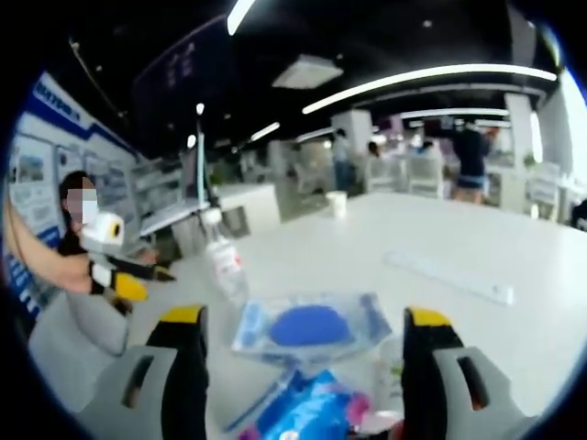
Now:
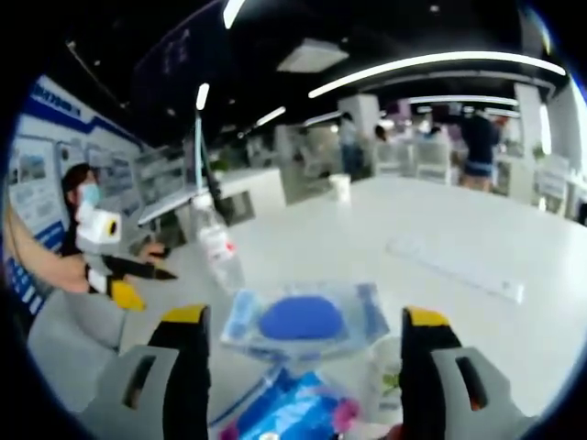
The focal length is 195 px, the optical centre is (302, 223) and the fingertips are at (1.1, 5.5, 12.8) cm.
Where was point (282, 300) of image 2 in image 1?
[290, 310]
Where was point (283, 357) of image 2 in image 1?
[295, 361]
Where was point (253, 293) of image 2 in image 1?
[261, 305]
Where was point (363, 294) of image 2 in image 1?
[365, 303]
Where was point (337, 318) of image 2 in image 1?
[342, 325]
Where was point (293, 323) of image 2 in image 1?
[301, 330]
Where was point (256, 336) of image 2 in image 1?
[268, 344]
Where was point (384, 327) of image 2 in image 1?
[387, 330]
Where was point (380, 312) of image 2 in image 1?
[382, 318]
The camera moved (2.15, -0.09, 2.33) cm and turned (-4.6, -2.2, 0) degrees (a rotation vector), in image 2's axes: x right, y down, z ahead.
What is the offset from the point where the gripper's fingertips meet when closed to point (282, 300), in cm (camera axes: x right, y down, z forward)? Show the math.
In image 1: (290, 310)
Lens distortion: small
Corrected for the turn = (290, 310) rotated by (4.6, 2.2, 0) degrees = (298, 292)
Disparity in x = 298 - 282 = 16 px
Pixels from centre = 298 - 302 = -4 px
Depth = (focal length * move right - pixels from centre * move ahead) / disparity = (195 * 2.15 - (-4) * 2.33) / 16 = (419.25 - (-9.32)) / 16 = 428.57 / 16 = 26.8 cm
Right of the camera ~ -2.9 cm
Down from the camera ~ 11.2 cm
From the fingertips = (right, down, depth) - fingertips = (-2.9, 11.2, 26.8) - (1.1, 5.5, 12.8) = (-4.0, 5.7, 14.0) cm
Between the fingers? no
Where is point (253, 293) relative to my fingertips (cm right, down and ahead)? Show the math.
In image 1: (261, 305)
Lens distortion: small
Corrected for the turn = (261, 305) rotated by (4.6, 2.2, 0) degrees = (270, 287)
Disparity in x = 270 - 253 = 17 px
Pixels from centre = 270 - 302 = -32 px
Depth = (focal length * move right - pixels from centre * move ahead) / disparity = (195 * 2.15 - (-32) * 2.33) / 17 = (419.25 - (-74.56)) / 17 = 493.81 / 17 = 29.0 cm
Right of the camera ~ -7.9 cm
Down from the camera ~ 11.2 cm
From the fingertips = (right, down, depth) - fingertips = (-7.9, 11.2, 29.0) - (1.1, 5.5, 12.8) = (-9.0, 5.7, 16.2) cm
Between the fingers? no
